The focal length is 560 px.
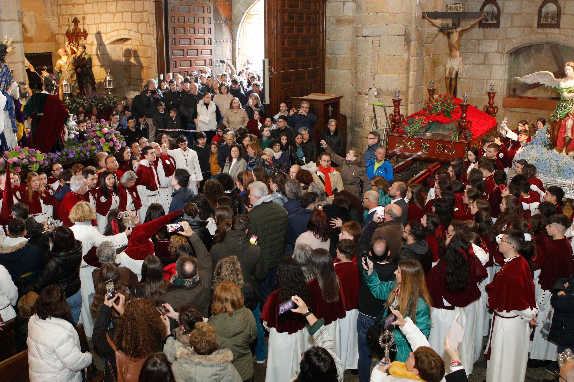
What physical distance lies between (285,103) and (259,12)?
9.17 meters

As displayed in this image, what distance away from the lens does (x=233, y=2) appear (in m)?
18.1

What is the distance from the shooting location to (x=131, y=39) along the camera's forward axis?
49.4 feet

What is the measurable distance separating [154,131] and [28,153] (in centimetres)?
323

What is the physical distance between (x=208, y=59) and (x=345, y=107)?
4.34m

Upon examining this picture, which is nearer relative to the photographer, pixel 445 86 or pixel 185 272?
pixel 185 272

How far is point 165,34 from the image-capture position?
13460mm

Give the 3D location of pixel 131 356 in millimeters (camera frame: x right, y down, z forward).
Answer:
(-997, 1060, 3609)

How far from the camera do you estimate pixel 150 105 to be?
10.5 metres

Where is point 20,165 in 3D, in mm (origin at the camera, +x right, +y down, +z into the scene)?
(-3694, -359, 7658)

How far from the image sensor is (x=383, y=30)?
1161 centimetres

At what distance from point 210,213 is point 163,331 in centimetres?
175

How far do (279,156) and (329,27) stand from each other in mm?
5765

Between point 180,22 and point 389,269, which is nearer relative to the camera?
point 389,269

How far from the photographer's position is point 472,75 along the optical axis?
14370mm

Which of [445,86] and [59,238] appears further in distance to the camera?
[445,86]

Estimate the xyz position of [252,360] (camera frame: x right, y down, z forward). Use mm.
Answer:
(-244, 1182, 3967)

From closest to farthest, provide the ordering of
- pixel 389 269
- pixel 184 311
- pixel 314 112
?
pixel 184 311
pixel 389 269
pixel 314 112

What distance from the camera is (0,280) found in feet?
14.5

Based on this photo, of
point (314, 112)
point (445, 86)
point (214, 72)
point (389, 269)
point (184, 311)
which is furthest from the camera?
point (214, 72)

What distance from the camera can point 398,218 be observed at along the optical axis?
523 centimetres

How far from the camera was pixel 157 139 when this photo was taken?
1039cm

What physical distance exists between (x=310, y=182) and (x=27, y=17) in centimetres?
1388
